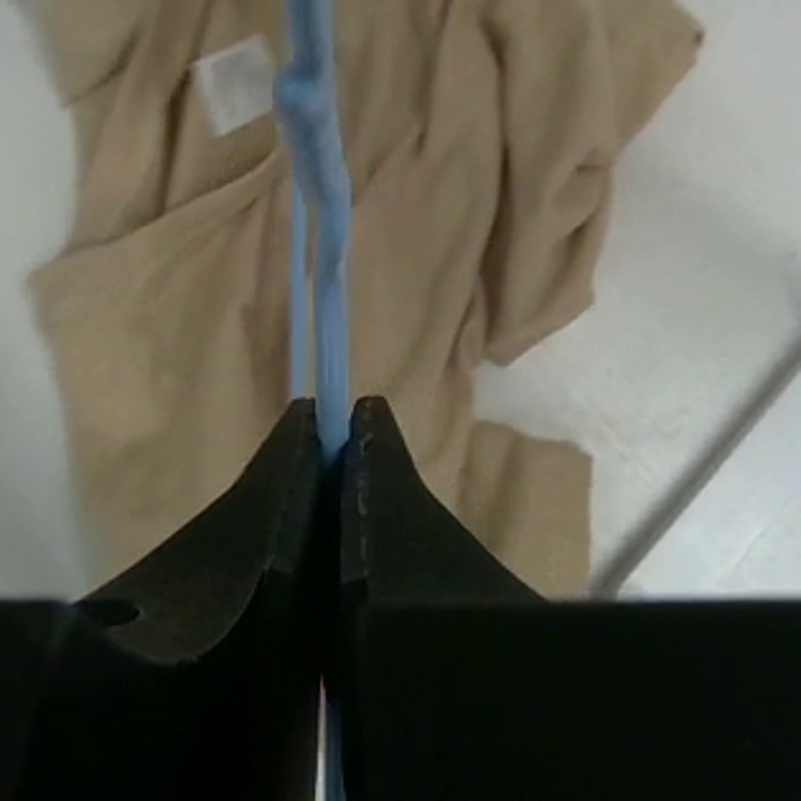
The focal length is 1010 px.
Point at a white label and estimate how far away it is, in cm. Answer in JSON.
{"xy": [235, 80], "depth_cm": 40.4}
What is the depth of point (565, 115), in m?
0.379
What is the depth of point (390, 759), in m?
0.031
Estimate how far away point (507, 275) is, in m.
0.387
